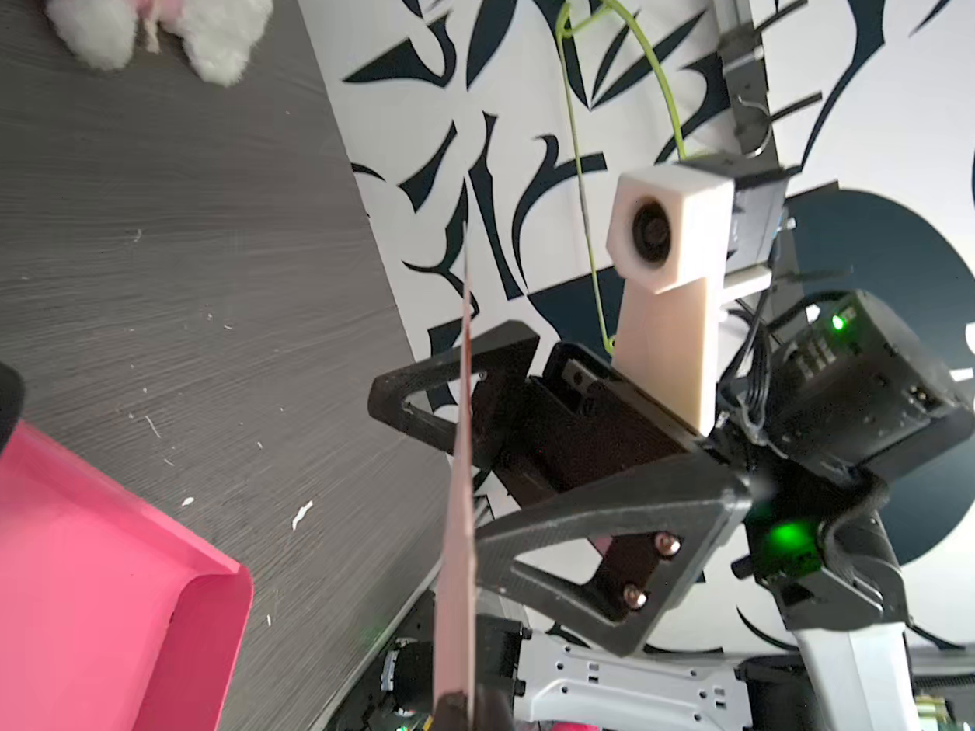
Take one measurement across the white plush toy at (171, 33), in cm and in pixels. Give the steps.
Physical size ≈ 15.8 cm
Edges: (57, 33), (262, 33)
Size in pixels = 262 - 57 = 205 px
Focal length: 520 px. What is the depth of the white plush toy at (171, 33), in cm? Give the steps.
Depth = focal length · physical size / size in pixels = 520 · 15.8 / 205 = 40.1 cm
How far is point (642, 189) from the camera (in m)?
0.163
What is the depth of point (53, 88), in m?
0.358
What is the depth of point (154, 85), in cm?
43.3
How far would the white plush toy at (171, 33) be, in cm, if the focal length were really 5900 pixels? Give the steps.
Depth = focal length · physical size / size in pixels = 5900 · 15.8 / 205 = 454.7 cm
